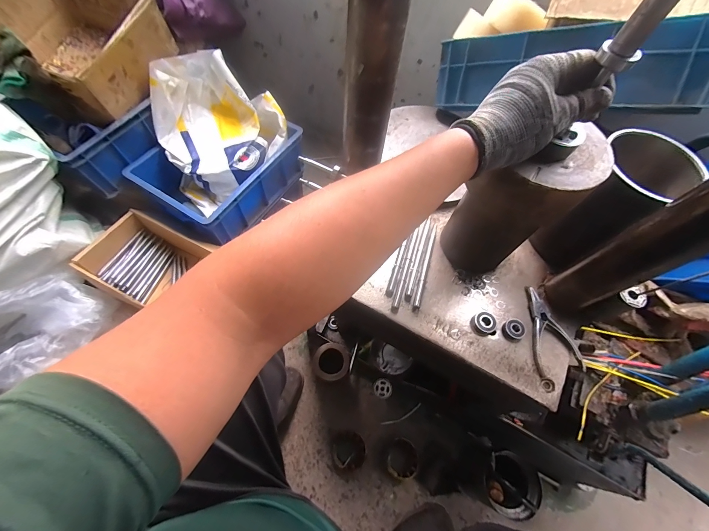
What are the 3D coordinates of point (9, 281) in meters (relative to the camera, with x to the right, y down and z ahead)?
(-0.745, 0.034, 0.643)

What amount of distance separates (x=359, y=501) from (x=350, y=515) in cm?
3.3

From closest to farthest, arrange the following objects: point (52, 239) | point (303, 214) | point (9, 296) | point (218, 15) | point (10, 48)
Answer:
point (303, 214), point (10, 48), point (9, 296), point (52, 239), point (218, 15)

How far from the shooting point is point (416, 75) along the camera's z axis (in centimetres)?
90.7

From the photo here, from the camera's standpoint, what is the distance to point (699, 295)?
56.1 centimetres

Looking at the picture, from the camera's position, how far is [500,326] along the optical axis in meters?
0.47

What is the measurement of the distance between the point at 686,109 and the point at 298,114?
1.14 meters

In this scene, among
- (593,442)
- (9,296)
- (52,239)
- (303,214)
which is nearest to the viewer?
(303,214)

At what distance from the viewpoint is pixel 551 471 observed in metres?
0.75

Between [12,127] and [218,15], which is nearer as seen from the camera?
[12,127]

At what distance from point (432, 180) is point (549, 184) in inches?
5.79

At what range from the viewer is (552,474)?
749mm

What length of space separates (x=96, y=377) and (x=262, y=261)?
0.11 m

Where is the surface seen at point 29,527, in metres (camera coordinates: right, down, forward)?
(-0.135, 0.108, 0.123)

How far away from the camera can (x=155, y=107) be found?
0.73m

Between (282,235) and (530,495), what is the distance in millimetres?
760

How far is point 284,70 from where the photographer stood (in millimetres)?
1118

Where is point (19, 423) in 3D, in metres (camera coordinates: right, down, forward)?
(-0.156, 0.074, 0.139)

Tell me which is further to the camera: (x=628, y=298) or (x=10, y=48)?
(x=10, y=48)

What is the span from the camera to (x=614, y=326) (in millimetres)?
586

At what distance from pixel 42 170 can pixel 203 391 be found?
75.7 centimetres

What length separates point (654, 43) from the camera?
0.43m
